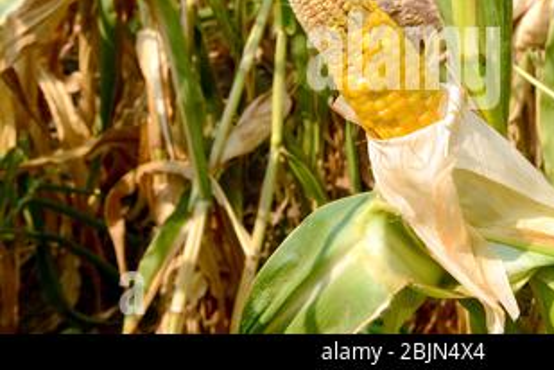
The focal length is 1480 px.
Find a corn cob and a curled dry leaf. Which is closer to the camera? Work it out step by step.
Corn cob: pixel (359, 49), depth ≈ 88.0 cm
Curled dry leaf: pixel (253, 126), depth ≈ 144.7 cm
Depths: 88.0 < 144.7
Closer: corn cob
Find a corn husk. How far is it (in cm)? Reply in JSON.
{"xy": [472, 202], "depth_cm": 95.0}
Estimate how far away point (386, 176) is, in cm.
91.6
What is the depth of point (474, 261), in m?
0.926
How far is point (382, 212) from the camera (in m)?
0.960
